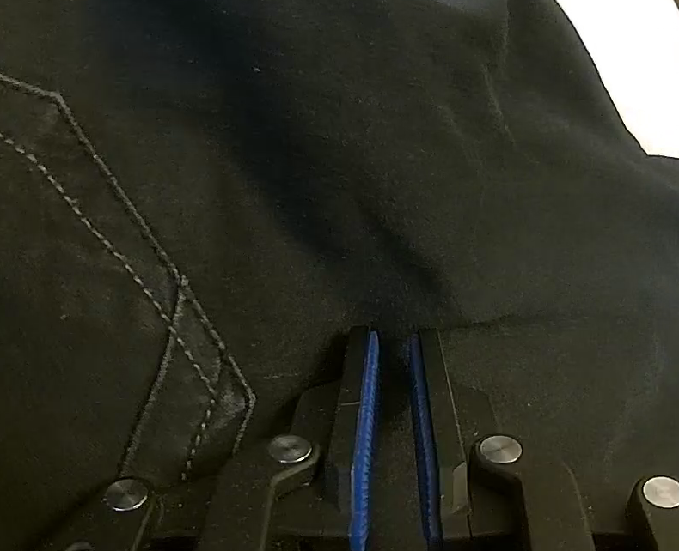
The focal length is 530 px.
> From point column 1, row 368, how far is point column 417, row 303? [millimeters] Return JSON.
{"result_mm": 98}
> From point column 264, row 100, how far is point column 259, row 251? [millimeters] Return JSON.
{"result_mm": 33}
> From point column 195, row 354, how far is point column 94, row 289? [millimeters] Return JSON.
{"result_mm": 24}
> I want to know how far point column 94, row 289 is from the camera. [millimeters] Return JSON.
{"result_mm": 90}
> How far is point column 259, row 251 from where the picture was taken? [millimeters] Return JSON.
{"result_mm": 111}
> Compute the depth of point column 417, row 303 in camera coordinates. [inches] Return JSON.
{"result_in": 5.3}
